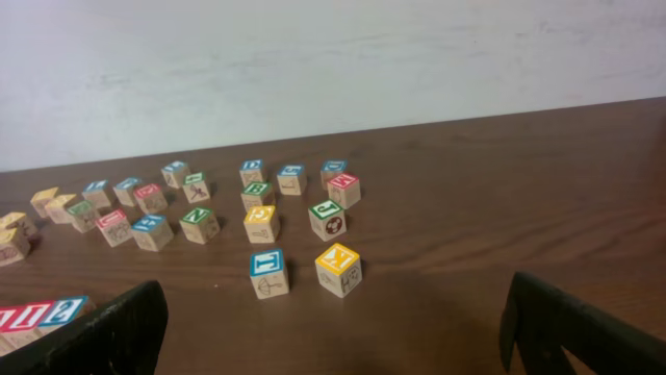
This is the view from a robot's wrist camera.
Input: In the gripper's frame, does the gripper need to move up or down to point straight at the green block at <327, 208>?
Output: In the end effector's frame, the vertical direction toward the green block at <327, 208> is down.
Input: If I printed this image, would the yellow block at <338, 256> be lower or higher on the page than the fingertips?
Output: The yellow block at <338, 256> is higher in the image.
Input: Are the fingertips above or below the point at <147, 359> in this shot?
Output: The fingertips appear above the point at <147, 359> in the shot.
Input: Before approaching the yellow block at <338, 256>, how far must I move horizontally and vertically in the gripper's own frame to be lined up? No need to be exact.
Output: It's 1 cm to the right and 11 cm down in the gripper's frame.
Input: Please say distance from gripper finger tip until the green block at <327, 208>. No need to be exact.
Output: That's about 27 cm.
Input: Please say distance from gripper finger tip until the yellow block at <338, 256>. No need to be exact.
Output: That's about 21 cm.
